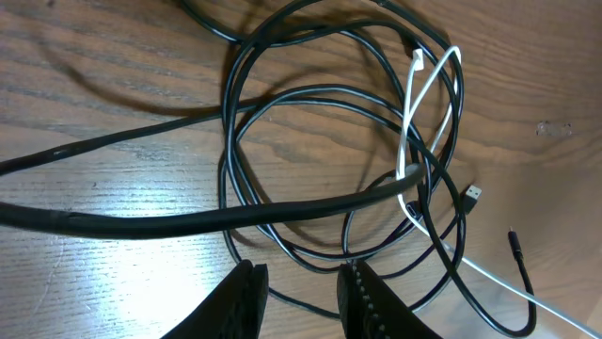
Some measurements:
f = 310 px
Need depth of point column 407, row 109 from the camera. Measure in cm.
23.1 cm
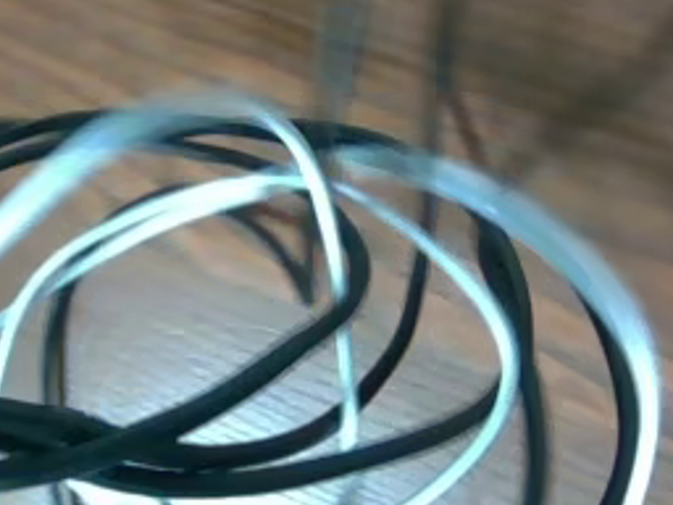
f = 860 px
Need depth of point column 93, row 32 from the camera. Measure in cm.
31.0 cm
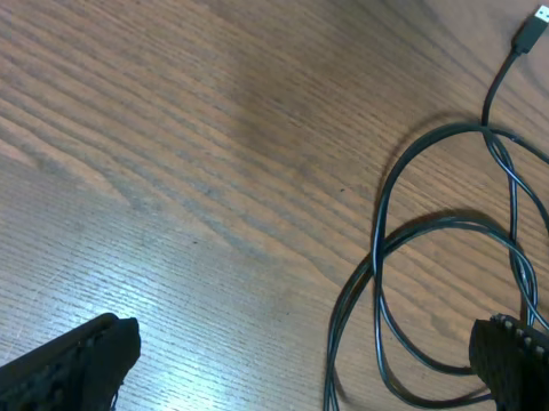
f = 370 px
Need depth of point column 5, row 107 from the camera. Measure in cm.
24.1 cm
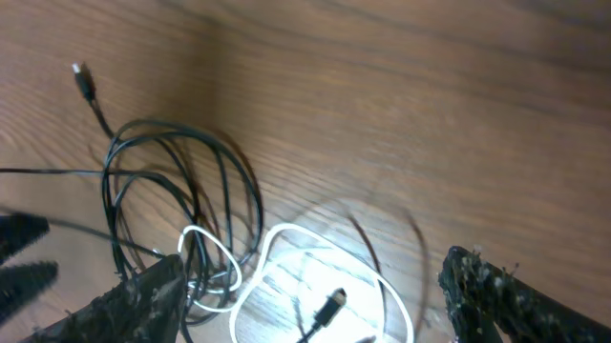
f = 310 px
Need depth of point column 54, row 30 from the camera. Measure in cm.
38.4 cm
